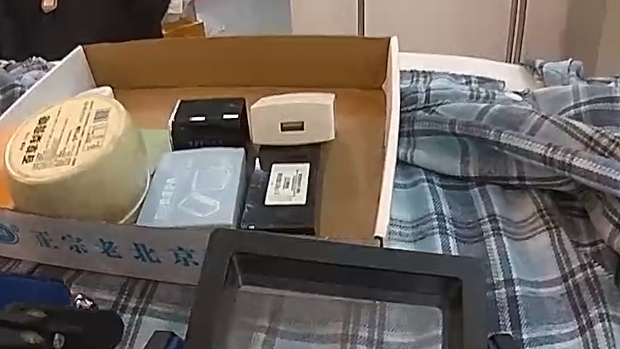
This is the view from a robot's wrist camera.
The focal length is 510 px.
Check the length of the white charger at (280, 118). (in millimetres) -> Somewhere around 45 millimetres.
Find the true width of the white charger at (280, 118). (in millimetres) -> 28 millimetres or so.
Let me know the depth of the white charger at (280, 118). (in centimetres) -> It's 26.5 centimetres away.
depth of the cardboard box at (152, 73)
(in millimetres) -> 354 millimetres or so.
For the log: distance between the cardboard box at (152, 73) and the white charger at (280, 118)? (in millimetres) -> 148 millimetres
